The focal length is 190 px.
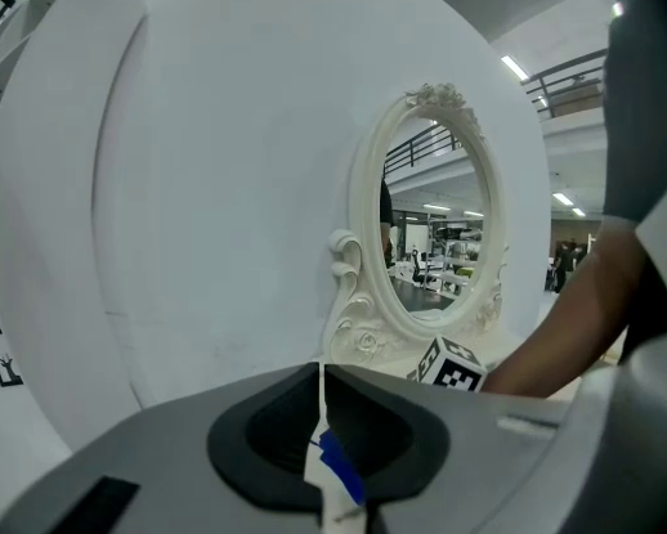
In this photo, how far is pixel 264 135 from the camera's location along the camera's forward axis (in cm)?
33.9

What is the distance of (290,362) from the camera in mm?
429

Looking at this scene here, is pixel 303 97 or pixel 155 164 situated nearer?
pixel 155 164

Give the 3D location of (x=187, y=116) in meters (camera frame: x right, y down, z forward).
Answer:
(-0.296, -0.319, 0.279)

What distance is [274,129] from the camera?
34.2cm

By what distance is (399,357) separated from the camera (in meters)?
0.487

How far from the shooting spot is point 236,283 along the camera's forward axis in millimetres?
369

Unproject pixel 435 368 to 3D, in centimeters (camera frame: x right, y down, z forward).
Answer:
(12.1, 11.8, 20.0)

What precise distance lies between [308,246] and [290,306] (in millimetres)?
138

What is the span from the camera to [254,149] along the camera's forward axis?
0.338 meters

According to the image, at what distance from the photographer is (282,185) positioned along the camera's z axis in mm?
369

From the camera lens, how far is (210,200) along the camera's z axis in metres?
0.329

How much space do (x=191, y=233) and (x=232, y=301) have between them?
16.5 cm

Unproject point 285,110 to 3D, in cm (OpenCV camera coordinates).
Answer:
(-9.6, -33.5, 33.9)

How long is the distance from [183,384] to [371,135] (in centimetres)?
72.2

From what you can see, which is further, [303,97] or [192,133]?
[303,97]

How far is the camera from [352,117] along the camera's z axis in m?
0.378

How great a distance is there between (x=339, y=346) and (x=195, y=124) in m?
0.574

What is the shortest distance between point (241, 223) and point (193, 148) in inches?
7.45

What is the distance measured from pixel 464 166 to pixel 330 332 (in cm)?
414.6

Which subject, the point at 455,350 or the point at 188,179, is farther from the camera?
the point at 188,179
